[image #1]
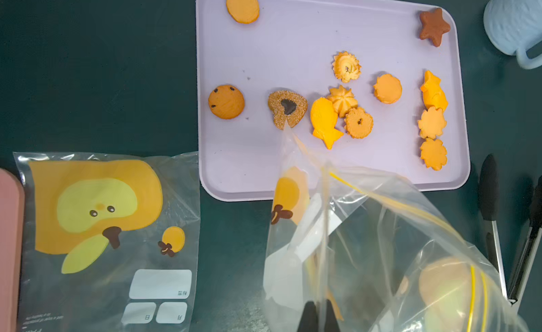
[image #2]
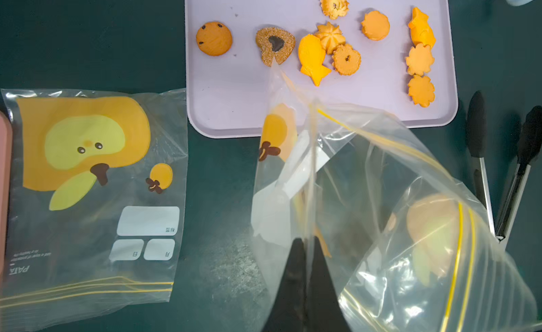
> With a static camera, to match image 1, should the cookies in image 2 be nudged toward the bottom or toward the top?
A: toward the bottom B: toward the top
A
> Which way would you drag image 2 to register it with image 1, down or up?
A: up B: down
B
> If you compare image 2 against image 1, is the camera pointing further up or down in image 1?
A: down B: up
B
